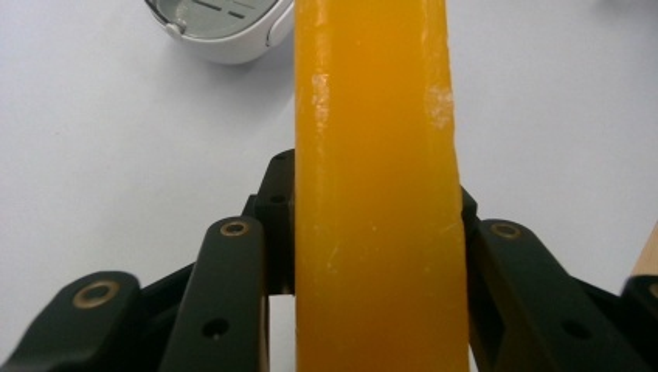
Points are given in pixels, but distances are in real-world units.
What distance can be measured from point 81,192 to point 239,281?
0.200 metres

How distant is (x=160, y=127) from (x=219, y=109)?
0.039 meters

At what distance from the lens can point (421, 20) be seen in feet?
0.250

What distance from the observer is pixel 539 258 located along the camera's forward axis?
6.7 cm

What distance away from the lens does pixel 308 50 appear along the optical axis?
7.6 cm

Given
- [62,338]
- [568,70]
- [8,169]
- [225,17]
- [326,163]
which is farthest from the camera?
[568,70]

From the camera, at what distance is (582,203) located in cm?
21.5

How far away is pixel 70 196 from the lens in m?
0.206

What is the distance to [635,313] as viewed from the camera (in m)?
0.060

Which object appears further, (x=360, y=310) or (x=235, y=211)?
(x=235, y=211)

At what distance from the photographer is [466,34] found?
23.8 centimetres

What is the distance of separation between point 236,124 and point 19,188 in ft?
0.451

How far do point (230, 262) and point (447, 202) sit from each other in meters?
0.046

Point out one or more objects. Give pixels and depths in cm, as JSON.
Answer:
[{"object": "white oval soap dish", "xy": [221, 27], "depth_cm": 18.5}]

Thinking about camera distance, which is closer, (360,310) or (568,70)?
(360,310)

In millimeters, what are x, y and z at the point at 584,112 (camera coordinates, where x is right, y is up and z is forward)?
(175, 51, 229)

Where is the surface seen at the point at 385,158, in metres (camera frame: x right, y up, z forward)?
(0.012, 0.006, 0.072)

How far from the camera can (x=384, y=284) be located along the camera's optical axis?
0.068 meters
